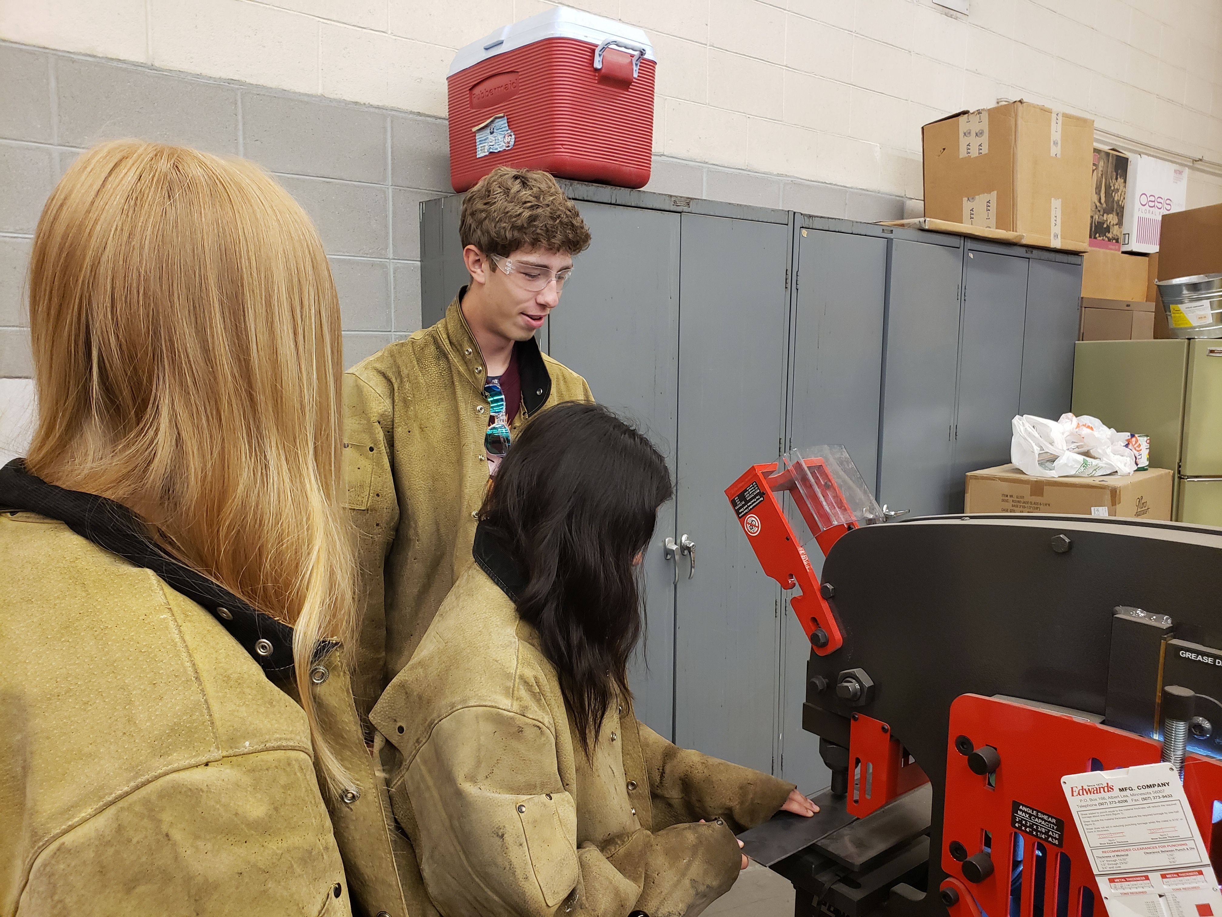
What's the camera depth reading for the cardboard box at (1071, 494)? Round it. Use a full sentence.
The cardboard box at (1071, 494) appears at a camera distance of 2.8 m.
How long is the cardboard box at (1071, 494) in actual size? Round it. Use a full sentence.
Tip to tip, the cardboard box at (1071, 494) measures about 0.5 m.
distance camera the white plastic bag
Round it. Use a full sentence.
The white plastic bag appears at a camera distance of 2.9 m.
